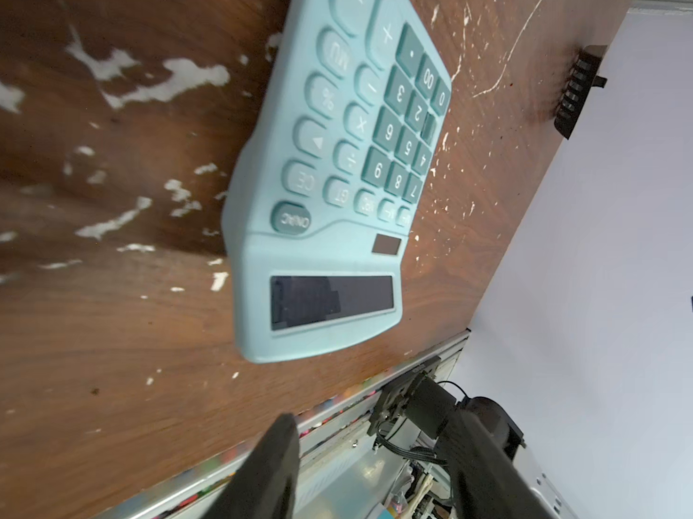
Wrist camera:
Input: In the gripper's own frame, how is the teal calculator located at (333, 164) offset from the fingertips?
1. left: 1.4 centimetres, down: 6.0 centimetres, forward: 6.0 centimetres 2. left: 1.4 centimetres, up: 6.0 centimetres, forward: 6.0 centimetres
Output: 2. left: 1.4 centimetres, up: 6.0 centimetres, forward: 6.0 centimetres
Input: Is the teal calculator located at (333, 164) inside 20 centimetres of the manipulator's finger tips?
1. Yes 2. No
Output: 1. Yes
